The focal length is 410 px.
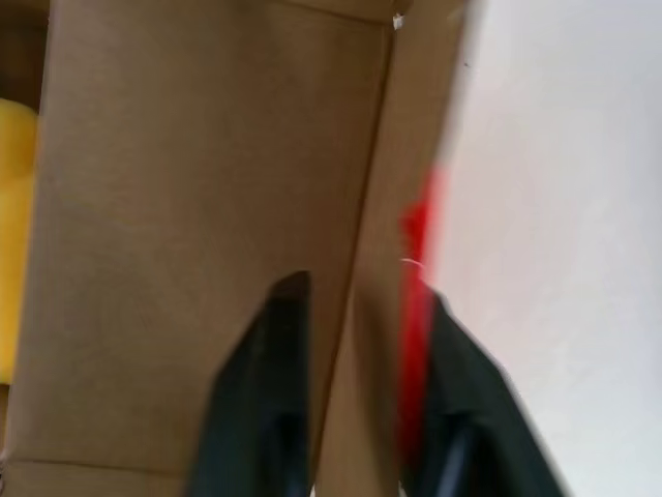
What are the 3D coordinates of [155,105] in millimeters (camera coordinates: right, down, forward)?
(-46, -38, 111)

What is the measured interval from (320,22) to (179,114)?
0.158 feet

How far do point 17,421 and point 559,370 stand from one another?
178 mm

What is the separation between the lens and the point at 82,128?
10.9cm

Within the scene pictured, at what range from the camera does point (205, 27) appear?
0.365 ft

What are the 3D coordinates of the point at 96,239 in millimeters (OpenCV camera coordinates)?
(-63, -1, 111)

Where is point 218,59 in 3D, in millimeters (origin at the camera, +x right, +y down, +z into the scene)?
(-30, -51, 113)

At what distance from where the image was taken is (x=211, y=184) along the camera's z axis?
0.115 metres

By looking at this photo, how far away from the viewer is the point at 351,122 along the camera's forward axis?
0.403 feet

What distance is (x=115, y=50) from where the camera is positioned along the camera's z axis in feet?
0.352

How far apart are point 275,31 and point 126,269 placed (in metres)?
0.079

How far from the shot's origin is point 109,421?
0.117 m

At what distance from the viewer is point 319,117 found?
0.398ft

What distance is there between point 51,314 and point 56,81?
0.206 feet

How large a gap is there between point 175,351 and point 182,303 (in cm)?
1.5

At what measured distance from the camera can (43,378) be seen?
0.372 ft

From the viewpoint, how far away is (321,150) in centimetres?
12.2
